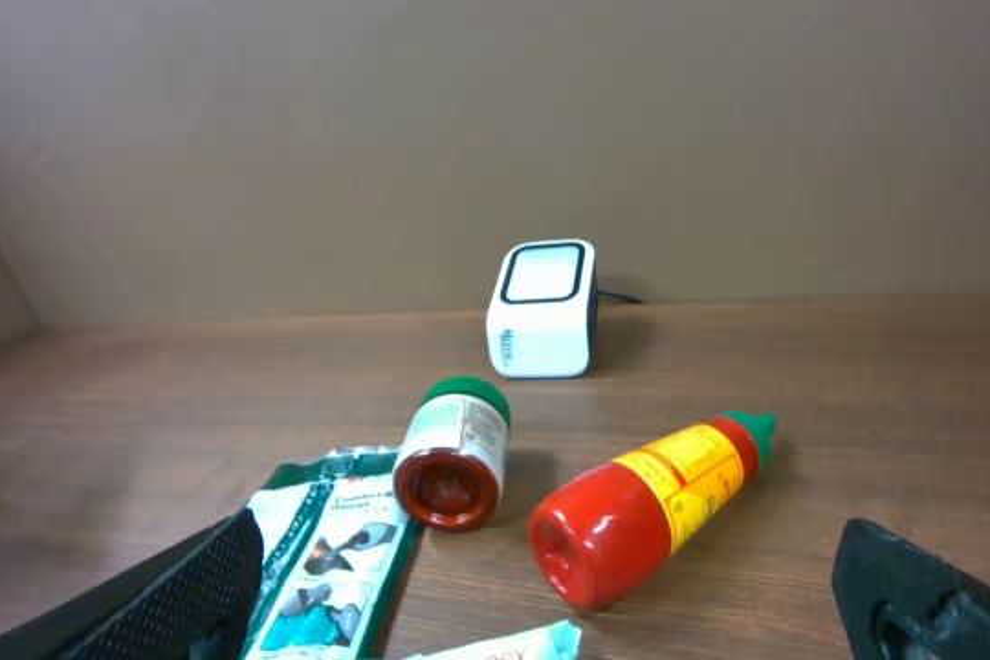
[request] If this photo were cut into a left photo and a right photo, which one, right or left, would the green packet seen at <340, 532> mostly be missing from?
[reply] right
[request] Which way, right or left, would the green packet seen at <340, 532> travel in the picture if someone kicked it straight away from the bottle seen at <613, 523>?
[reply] left
